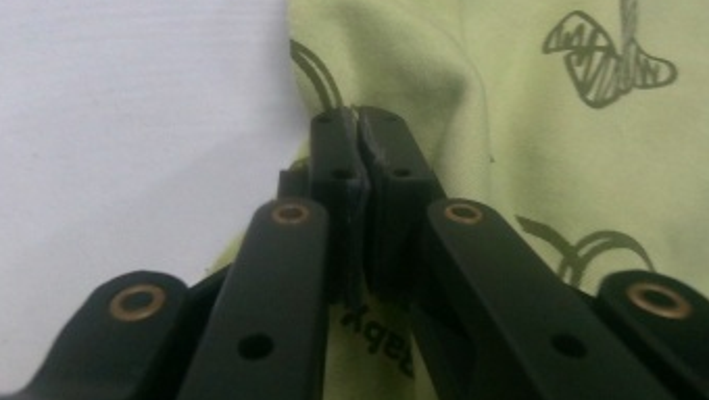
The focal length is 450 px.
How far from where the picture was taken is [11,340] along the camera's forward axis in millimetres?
89

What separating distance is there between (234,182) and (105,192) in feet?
0.097

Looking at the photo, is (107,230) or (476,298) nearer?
(476,298)

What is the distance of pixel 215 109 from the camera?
4.36 inches

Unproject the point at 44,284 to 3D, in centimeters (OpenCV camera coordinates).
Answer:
(-6.7, 1.8, 9.2)

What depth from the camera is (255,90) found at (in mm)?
114

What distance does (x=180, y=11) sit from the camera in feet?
0.377

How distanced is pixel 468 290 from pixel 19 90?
0.356 ft

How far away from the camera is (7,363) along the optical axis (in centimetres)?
8.8

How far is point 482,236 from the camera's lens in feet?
0.244

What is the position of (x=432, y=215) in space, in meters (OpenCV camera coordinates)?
(0.013, 0.003, 0.079)

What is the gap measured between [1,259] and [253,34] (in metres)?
0.080

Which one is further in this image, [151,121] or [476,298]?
[151,121]

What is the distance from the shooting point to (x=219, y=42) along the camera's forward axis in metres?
0.115

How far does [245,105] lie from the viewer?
11.3cm

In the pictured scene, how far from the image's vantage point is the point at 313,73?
0.111 metres

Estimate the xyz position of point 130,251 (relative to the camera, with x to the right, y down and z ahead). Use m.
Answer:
(-0.050, 0.011, 0.098)

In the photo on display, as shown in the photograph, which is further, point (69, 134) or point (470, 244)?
point (69, 134)

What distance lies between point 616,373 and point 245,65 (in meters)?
0.101

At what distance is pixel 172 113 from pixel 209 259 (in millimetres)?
37

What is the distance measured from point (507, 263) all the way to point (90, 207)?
0.088m
